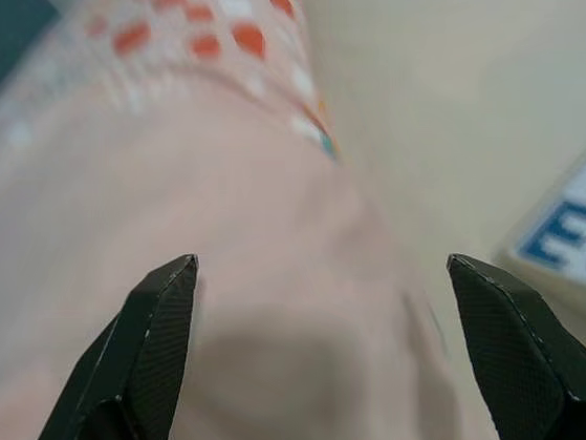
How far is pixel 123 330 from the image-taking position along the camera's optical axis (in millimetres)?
77

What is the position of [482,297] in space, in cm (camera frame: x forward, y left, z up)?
(9.5, -4.2, -1.7)

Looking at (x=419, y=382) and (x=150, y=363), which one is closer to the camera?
(x=150, y=363)

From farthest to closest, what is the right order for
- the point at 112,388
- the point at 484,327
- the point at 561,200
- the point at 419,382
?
1. the point at 561,200
2. the point at 419,382
3. the point at 484,327
4. the point at 112,388

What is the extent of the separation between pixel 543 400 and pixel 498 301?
0.020 meters

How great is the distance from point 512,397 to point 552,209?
0.470 feet

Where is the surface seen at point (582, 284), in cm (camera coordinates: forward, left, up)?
(17.0, -11.5, -2.5)

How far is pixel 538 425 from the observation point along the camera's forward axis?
75 mm

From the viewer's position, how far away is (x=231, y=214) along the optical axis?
0.443ft

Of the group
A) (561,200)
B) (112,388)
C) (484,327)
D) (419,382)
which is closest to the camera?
(112,388)

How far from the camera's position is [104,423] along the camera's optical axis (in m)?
0.067

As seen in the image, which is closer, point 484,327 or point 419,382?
point 484,327

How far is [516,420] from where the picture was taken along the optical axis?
81mm

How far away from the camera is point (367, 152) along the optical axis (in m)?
0.257

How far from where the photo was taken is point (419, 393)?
13.7 centimetres

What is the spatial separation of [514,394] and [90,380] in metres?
0.077

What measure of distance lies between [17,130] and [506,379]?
0.806 ft

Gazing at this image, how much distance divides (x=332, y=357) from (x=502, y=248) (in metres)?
0.106

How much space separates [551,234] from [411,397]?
0.350 feet

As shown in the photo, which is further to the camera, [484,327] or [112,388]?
[484,327]

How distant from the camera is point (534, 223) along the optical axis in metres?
0.196

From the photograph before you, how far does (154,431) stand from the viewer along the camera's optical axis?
3.05 inches

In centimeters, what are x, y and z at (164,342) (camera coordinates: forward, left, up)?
(8.4, 2.6, -2.4)
